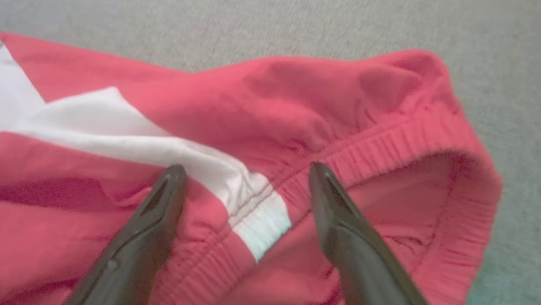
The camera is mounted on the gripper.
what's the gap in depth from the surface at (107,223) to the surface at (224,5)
around 10.3 cm
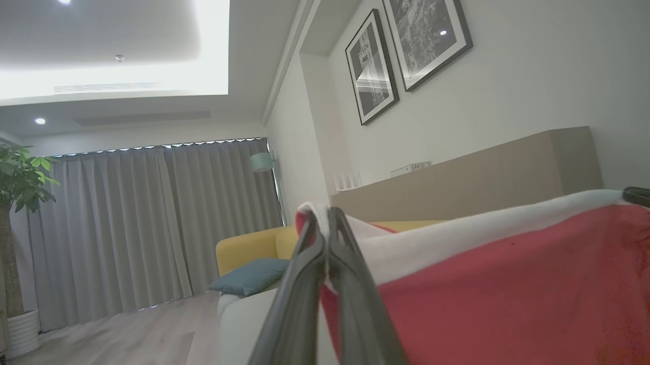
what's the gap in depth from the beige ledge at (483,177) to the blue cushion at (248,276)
around 84.8 cm
